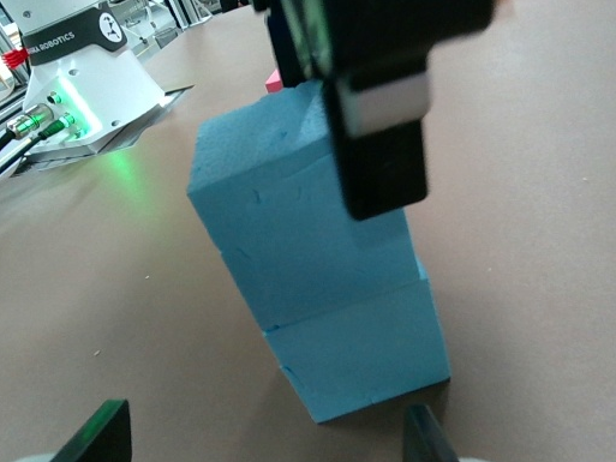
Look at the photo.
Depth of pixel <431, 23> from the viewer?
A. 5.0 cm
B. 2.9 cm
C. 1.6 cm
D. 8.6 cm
D

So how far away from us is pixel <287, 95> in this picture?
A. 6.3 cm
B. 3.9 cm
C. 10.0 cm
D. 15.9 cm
D

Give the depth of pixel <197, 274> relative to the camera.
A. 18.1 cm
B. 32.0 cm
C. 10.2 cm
B

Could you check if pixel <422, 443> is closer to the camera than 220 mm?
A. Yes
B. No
A

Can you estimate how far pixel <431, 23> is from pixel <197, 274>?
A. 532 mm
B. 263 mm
B

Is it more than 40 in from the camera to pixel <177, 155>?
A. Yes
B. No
B

